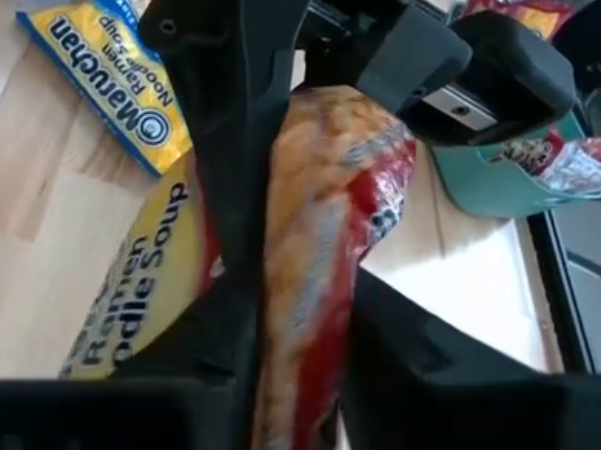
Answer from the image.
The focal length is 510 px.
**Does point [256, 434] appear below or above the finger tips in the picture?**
Below.

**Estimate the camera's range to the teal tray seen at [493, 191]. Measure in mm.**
429 mm.

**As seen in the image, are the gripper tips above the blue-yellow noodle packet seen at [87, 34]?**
No.

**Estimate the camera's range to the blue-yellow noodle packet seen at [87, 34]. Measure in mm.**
297 mm.

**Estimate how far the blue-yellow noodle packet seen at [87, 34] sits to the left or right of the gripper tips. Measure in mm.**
Left 109 mm.

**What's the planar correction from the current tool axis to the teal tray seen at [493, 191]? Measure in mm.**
Right 194 mm and down 96 mm.

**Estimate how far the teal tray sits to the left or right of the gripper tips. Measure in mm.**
Right 194 mm.

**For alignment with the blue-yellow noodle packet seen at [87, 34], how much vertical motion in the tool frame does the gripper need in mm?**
Up 38 mm.

